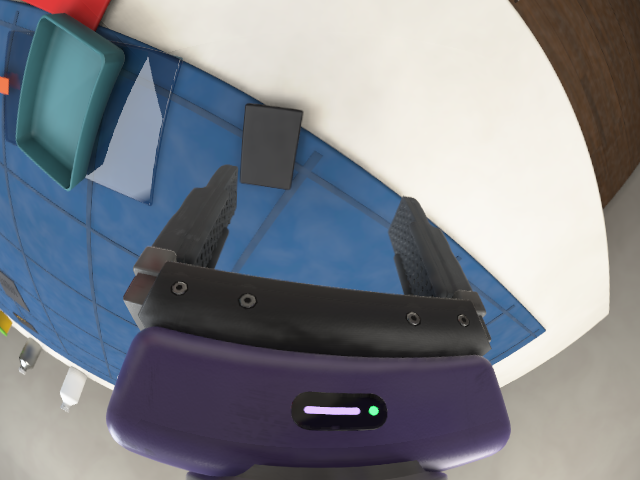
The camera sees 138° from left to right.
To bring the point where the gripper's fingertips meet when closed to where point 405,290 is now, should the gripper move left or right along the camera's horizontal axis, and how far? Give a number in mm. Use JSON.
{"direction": "right", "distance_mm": 42}

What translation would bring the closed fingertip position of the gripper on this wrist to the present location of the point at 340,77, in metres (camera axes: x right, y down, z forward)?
(0.016, -0.100, 0.023)

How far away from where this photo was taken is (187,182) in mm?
221

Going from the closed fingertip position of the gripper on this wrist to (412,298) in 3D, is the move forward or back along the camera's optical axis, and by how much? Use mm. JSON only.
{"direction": "back", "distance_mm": 80}

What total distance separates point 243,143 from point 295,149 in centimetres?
4.2

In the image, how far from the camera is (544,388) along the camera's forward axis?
101.1 cm

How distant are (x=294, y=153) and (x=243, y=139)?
0.042 m

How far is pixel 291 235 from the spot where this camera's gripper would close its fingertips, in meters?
0.114

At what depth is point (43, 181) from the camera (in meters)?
0.202

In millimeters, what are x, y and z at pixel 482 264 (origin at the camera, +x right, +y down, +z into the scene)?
(212, 32, 301)

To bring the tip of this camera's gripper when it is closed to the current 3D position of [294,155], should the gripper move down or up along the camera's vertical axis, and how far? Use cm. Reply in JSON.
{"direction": "up", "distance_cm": 4.4}

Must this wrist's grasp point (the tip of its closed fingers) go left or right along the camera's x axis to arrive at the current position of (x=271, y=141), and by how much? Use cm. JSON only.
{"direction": "left", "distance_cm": 3.7}

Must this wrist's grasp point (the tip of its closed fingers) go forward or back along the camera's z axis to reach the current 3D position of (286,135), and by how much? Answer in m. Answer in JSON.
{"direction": "forward", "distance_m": 0.040}

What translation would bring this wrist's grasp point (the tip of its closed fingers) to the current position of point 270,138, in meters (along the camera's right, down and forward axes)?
(-0.038, -0.056, 0.041)

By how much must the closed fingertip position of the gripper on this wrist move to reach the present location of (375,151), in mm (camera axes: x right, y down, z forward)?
(48, -52, 61)

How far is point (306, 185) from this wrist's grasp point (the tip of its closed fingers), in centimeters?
7.9

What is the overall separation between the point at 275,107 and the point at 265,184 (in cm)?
6.7

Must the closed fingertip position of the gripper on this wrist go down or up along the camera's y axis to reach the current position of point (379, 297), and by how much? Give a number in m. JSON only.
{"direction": "down", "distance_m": 0.039}

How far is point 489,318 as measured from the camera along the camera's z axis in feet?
1.229

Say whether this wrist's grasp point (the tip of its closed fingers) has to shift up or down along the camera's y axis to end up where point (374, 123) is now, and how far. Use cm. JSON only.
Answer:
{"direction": "up", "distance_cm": 7.1}
